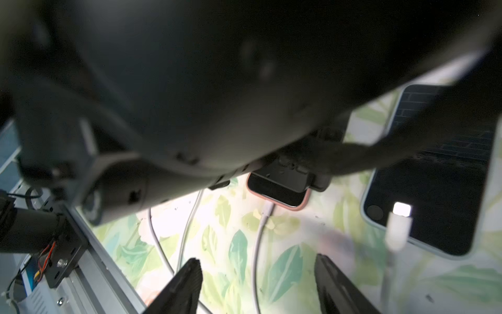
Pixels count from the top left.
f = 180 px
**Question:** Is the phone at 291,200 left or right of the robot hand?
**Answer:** right

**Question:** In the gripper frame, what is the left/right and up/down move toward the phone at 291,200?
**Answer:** right 1.6 in, down 1.2 in

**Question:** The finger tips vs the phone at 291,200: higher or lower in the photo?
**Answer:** lower

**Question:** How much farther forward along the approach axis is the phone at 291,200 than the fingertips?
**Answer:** 3.6 in

